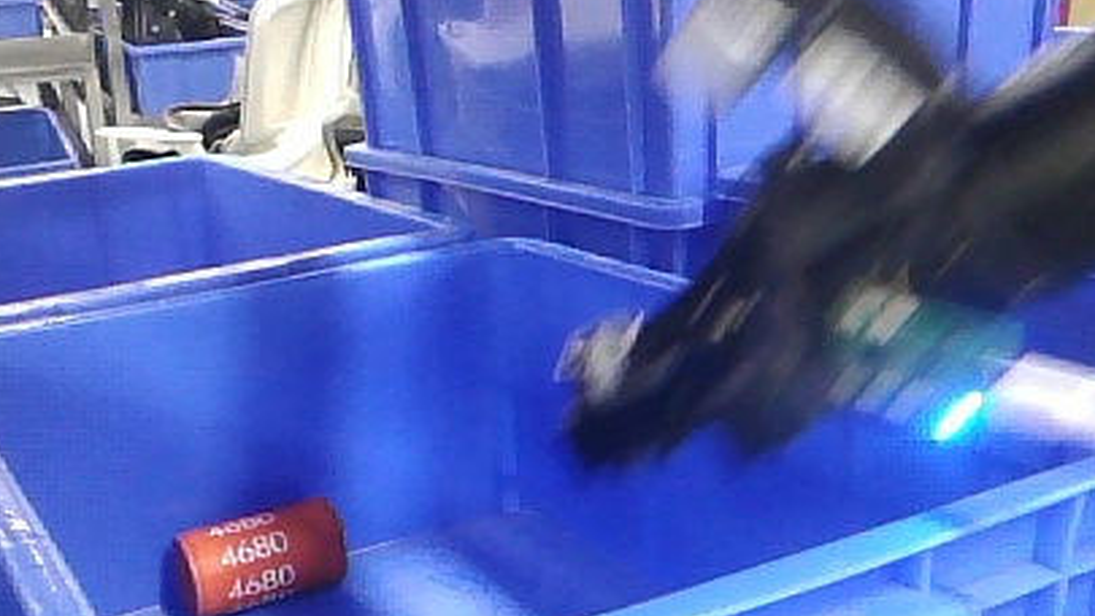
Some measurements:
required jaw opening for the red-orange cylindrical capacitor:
2 inches.
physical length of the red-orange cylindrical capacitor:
3 inches.
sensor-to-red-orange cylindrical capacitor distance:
26 inches.
